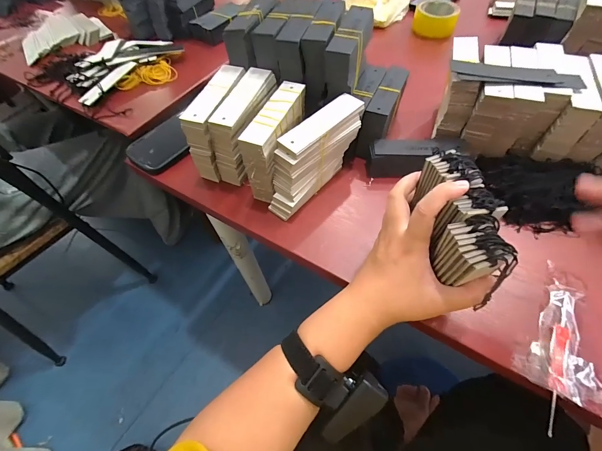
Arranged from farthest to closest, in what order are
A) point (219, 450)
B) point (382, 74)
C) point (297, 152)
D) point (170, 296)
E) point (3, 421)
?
1. point (170, 296)
2. point (3, 421)
3. point (382, 74)
4. point (297, 152)
5. point (219, 450)

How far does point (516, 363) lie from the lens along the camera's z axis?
28.5 centimetres

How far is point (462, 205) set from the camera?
239mm

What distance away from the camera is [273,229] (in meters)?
0.39

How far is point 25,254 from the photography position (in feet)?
2.49

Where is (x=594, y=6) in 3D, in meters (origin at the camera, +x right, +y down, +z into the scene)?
(0.509, -0.379, 0.507)

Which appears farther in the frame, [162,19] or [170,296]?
[170,296]

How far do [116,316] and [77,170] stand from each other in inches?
24.08

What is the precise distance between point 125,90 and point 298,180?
464 mm

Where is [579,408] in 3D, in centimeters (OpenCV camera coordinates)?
(25.0, 16.5, 26.3)

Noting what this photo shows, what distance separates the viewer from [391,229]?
283mm

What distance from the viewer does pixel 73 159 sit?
832 millimetres

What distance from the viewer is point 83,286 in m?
1.30

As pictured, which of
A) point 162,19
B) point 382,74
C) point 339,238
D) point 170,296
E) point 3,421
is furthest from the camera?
point 170,296

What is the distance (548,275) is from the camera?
33.5cm

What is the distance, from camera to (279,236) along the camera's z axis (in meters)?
0.38

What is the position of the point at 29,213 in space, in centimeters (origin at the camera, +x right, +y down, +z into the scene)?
(-68.7, -2.9, 74.0)

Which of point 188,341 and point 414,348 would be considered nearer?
point 414,348

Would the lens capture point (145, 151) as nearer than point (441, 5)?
Yes

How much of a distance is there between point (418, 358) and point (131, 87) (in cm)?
98.8

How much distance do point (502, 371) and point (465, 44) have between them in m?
0.44

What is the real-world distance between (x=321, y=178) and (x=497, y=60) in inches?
11.74

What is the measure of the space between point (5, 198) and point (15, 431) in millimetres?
734
